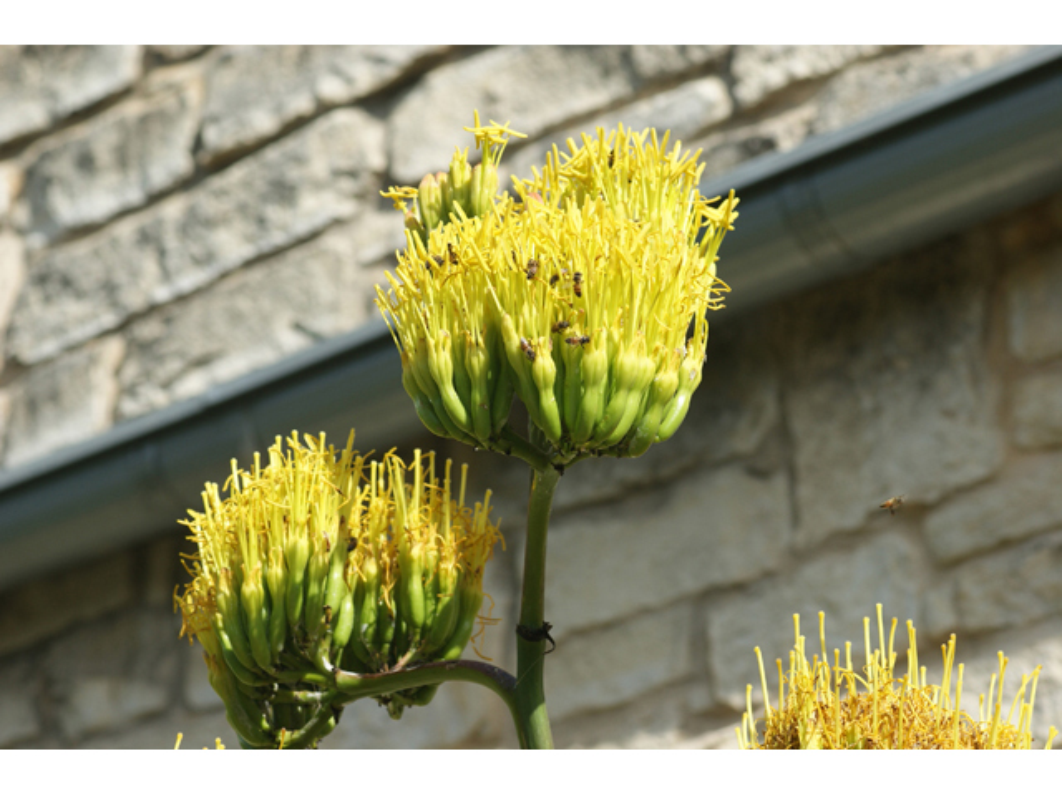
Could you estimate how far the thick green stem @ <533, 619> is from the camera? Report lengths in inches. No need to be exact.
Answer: 35 inches.
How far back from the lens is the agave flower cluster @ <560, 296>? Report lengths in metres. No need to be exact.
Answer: 0.84 metres.
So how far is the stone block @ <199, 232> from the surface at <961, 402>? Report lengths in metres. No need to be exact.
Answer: 1.04 metres.
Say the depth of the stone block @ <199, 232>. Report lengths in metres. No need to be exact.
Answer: 2.20 metres.
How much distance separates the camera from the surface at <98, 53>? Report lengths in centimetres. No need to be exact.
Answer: 240 centimetres.
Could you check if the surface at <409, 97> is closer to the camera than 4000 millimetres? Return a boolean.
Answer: True
